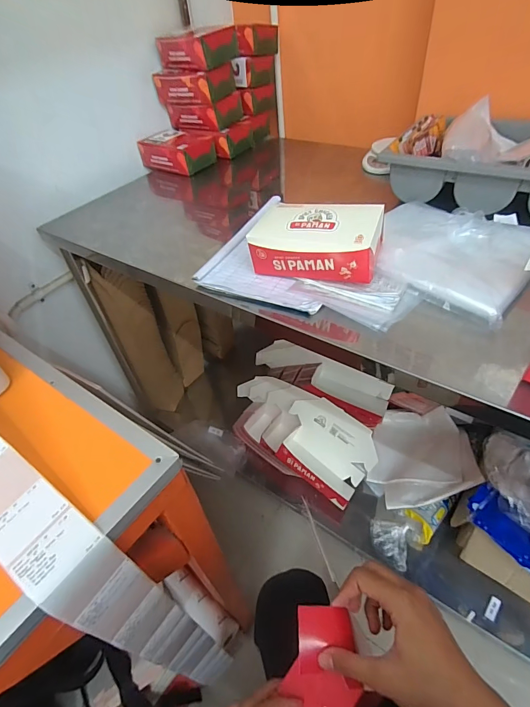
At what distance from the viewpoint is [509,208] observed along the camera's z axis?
643 mm

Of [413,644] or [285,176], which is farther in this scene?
[285,176]

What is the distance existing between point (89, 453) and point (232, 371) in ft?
3.795

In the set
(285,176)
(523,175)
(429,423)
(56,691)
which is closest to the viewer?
(523,175)

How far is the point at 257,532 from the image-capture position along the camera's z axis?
1.154m

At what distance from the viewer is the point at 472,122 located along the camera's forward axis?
2.278ft

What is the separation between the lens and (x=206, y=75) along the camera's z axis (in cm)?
87.5

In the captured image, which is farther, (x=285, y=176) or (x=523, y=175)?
(x=285, y=176)

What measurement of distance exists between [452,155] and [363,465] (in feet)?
2.717

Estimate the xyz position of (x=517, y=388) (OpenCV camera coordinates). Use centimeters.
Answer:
(28.8, 4.0, 42.6)

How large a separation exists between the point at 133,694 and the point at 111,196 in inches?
42.48

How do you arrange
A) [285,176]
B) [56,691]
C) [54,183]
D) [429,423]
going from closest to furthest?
[56,691] → [54,183] → [429,423] → [285,176]

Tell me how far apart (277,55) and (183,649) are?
1.408 meters

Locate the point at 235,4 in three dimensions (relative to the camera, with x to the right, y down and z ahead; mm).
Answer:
(-83, -976, 1043)

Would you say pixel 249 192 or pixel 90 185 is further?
pixel 249 192

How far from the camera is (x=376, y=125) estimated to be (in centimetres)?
106.8

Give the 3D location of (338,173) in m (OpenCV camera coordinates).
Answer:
(0.191, -0.466, 0.963)

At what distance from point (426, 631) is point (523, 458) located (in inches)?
27.43

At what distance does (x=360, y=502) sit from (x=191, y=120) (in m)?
1.595

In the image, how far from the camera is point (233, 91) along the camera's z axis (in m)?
0.971

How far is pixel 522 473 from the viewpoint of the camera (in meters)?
0.819

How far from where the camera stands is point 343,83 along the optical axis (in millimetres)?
1060

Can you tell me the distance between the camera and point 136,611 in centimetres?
39.6
